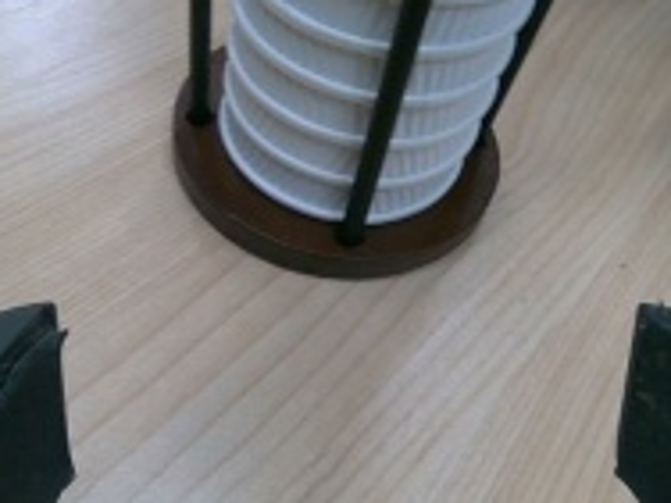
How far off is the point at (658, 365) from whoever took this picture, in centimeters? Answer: about 9.4 cm
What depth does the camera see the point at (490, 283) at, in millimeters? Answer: about 241 mm
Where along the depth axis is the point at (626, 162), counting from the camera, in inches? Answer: about 11.4 in
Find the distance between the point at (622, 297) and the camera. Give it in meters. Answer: about 0.248 m
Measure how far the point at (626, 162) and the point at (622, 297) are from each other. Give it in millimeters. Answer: about 64 mm
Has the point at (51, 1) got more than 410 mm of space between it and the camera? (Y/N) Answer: N
